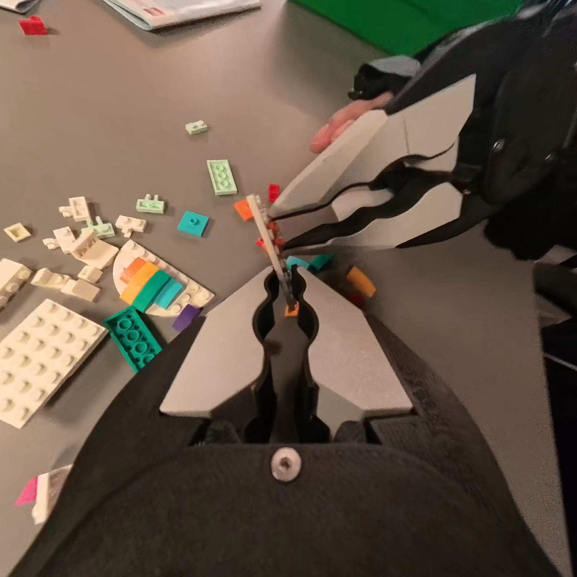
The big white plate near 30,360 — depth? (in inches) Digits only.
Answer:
4.5
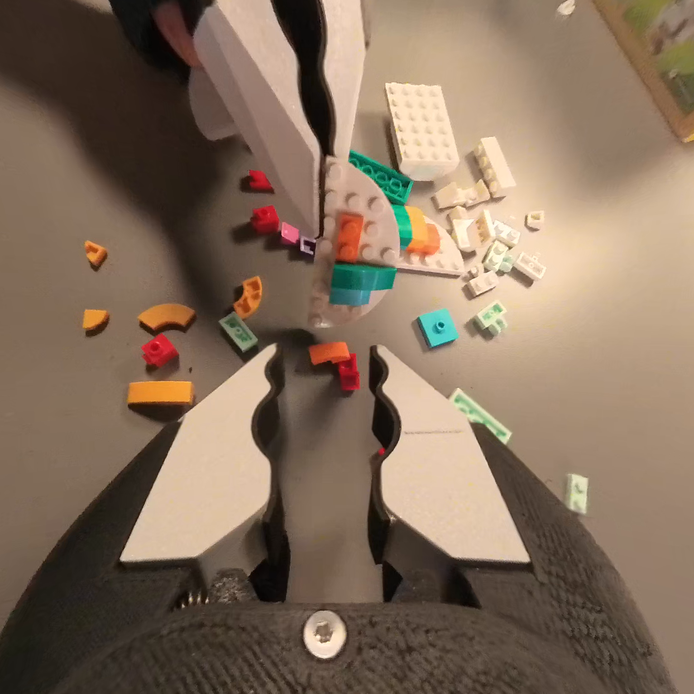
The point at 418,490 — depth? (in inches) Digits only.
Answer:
2.9
